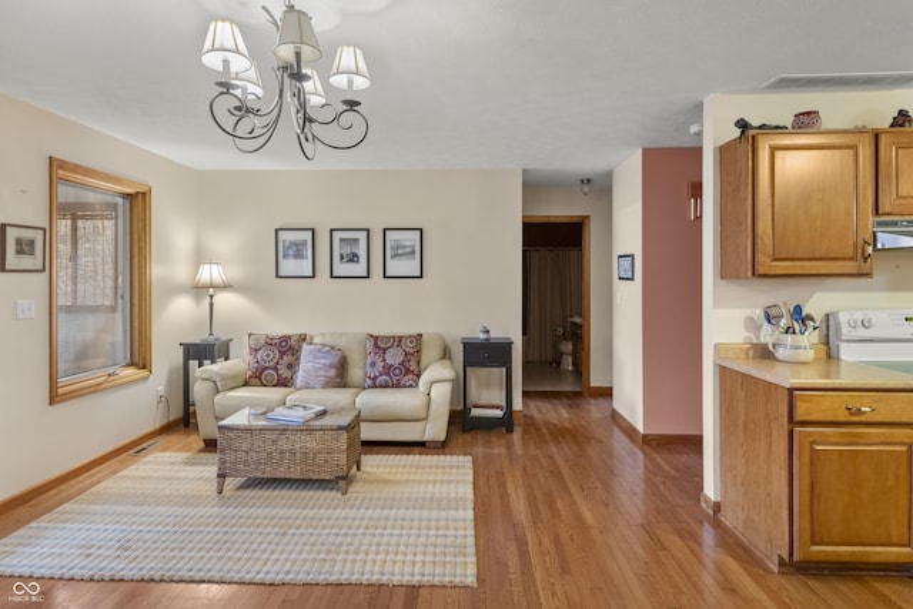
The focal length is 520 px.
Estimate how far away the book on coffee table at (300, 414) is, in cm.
332.4
